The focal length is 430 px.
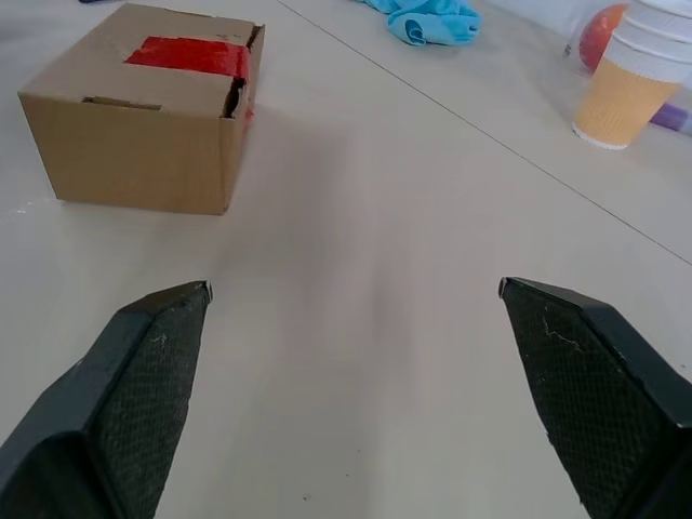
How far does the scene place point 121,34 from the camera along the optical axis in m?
0.26

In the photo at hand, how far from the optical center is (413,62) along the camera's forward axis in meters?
0.47

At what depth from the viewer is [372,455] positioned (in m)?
0.17

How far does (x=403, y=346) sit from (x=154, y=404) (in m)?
0.15

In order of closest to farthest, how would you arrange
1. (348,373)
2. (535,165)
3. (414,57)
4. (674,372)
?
(674,372), (348,373), (535,165), (414,57)

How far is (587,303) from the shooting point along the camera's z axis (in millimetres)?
76

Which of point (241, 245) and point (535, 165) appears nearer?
point (241, 245)

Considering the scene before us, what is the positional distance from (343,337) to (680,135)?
1.543ft

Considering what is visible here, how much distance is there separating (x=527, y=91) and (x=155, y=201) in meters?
0.42

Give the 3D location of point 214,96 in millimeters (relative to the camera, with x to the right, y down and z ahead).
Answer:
(-62, -81, 218)

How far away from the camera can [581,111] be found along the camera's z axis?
41.0 cm

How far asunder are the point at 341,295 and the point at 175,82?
0.461 ft

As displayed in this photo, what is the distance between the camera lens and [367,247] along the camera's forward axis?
252 millimetres

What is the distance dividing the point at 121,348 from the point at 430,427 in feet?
0.48

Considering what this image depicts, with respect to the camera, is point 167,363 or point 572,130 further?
point 572,130

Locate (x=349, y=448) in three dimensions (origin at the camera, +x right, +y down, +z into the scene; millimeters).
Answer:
(5, 76, 169)

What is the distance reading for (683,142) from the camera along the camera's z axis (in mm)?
441

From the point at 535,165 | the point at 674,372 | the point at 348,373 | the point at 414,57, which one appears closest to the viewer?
the point at 674,372

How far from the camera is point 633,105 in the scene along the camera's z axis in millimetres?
381

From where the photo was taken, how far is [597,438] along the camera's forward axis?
68 millimetres

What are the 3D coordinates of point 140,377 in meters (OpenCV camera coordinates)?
(-0.030, 0.019, 0.066)
